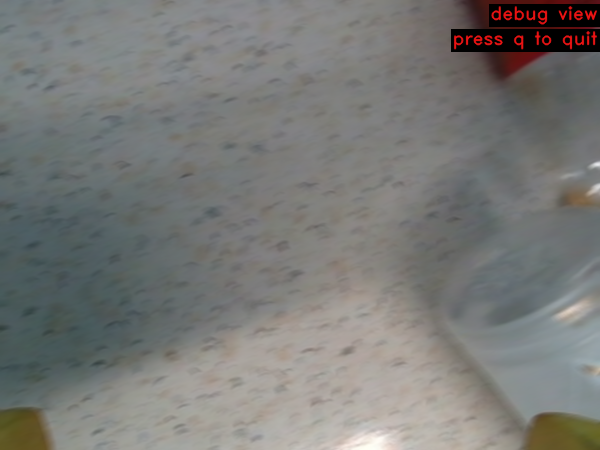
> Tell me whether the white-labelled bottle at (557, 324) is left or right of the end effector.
Right.
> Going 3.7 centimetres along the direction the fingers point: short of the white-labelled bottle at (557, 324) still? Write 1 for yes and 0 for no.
1
